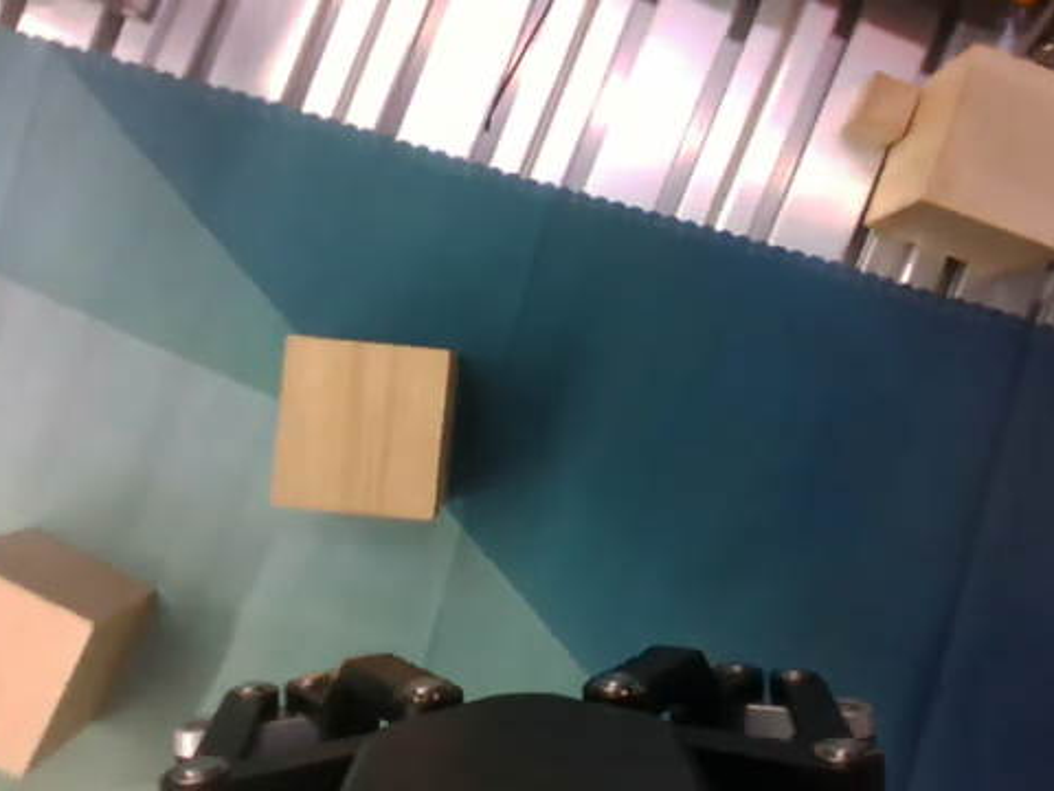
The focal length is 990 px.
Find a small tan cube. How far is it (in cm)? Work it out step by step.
Pixel: (995, 163)
Endpoints: (959, 259), (1034, 64)
Span in the image = √((1034 − 959)² + (259 − 64)²) = 209 px
Actual span ≈ 7.4 cm
Depth = focal length × actual span ÷ span in the image = 990 × 7.4 ÷ 209 = 35.1 cm
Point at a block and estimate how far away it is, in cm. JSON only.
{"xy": [18, 638], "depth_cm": 34.3}
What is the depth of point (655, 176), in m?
0.405
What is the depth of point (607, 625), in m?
0.403
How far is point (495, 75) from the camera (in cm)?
40.5
